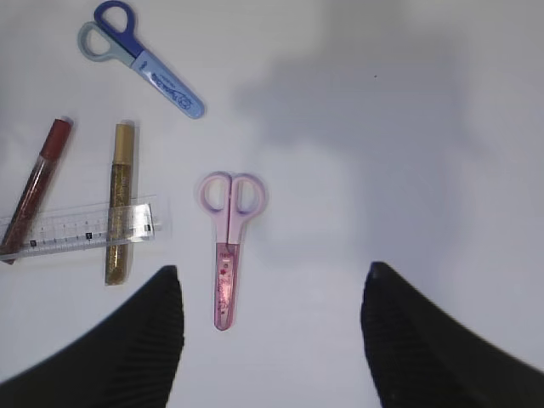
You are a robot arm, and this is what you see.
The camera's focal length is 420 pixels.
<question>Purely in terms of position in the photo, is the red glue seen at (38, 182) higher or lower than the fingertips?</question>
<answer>The red glue seen at (38, 182) is higher in the photo.</answer>
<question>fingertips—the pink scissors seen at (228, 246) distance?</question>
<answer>Looks like 21.1 cm.</answer>
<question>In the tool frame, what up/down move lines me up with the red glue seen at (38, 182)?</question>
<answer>The TCP, moving up or down in the gripper frame to center on the red glue seen at (38, 182), needs to go 6.6 cm down.</answer>
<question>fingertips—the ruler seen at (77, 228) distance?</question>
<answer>Looks like 27.3 cm.</answer>
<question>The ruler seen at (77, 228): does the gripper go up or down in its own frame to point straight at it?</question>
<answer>In the tool frame, pointing straight at the ruler seen at (77, 228) requires the gripper to move down.</answer>
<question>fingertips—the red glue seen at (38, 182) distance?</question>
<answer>Looks like 29.8 cm.</answer>
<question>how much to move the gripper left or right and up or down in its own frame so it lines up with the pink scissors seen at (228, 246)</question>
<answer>It's 3.0 cm left and 10.5 cm down in the gripper's frame.</answer>
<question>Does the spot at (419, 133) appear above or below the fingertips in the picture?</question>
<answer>In the picture, the spot at (419, 133) is above the fingertips.</answer>
